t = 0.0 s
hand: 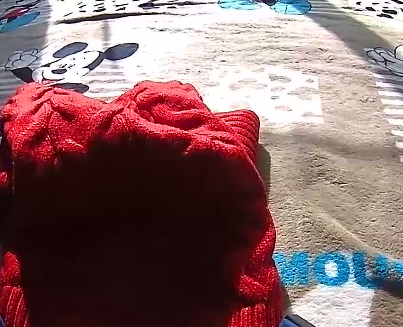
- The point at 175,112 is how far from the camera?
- Approx. 34.2 centimetres.
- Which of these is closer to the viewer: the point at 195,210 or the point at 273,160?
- The point at 195,210.
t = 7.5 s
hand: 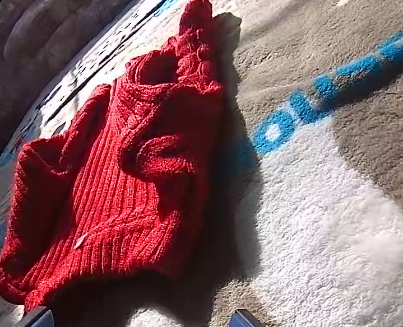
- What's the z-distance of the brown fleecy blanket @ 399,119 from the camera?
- Approx. 17.9 centimetres.
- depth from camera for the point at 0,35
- Approx. 178.6 centimetres.
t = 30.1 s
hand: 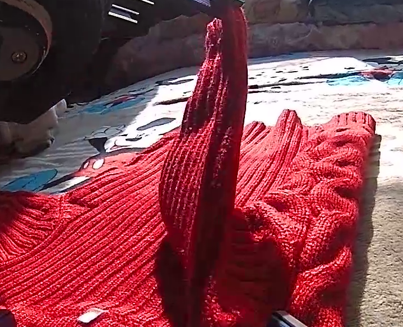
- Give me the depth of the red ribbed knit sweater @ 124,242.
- Approx. 25.5 centimetres.
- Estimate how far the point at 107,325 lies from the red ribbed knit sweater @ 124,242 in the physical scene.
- Approx. 8.9 centimetres.
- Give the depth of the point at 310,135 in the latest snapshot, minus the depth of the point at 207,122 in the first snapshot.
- 7.4 centimetres.
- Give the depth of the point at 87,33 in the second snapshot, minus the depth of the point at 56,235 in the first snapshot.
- 109.4 centimetres.
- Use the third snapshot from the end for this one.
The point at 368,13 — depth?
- Approx. 73.8 centimetres.
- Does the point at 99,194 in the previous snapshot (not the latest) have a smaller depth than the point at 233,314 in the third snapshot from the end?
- No.
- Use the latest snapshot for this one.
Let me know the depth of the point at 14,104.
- Approx. 14.6 centimetres.
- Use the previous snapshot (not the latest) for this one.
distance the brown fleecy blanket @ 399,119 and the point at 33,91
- Approx. 156.7 centimetres.
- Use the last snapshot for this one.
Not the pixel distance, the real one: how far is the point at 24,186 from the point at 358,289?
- Approx. 39.0 centimetres.
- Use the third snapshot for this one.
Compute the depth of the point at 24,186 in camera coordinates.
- Approx. 45.4 centimetres.
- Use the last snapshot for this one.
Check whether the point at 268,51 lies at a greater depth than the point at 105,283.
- Yes.
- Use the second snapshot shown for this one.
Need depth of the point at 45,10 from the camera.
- Approx. 146.9 centimetres.
